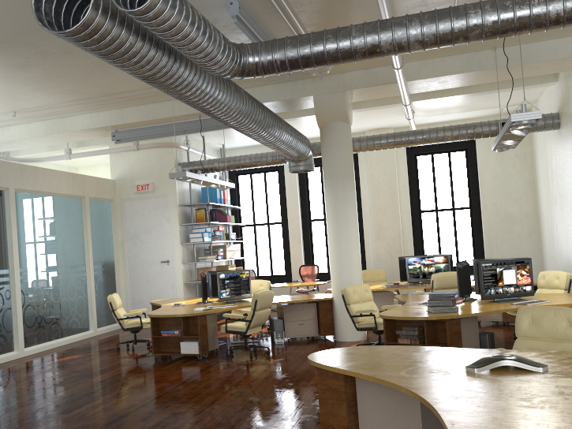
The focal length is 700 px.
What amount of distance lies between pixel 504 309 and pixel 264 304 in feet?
11.0

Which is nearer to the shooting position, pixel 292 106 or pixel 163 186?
pixel 292 106

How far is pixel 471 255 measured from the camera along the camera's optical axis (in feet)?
85.4

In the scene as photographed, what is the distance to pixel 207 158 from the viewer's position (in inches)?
730

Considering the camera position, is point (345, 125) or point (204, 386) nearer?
point (204, 386)

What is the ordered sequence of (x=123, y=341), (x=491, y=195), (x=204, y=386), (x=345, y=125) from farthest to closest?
(x=491, y=195)
(x=123, y=341)
(x=345, y=125)
(x=204, y=386)

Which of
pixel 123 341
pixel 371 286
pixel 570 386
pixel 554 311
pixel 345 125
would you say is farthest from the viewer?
pixel 371 286

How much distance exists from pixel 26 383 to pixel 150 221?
23.9ft

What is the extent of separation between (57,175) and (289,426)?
876 centimetres

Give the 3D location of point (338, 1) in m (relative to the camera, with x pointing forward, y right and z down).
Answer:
(8.44, 0.57, -2.45)

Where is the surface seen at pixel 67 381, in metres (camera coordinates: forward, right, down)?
(9.19, -2.96, 2.30)

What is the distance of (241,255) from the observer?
19.6m

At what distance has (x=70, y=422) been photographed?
685cm

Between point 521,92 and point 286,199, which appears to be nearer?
point 521,92

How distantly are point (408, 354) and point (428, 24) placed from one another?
9.66ft

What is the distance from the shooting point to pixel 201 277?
12.1 meters

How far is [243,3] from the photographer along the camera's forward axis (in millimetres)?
8078

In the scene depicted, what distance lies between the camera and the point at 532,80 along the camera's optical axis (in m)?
14.1

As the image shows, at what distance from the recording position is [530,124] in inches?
354

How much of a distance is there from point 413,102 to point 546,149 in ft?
10.7

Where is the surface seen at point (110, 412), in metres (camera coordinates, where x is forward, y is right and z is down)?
(7.24, -1.85, 2.13)

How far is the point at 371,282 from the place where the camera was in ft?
53.1

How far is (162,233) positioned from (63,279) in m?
3.05
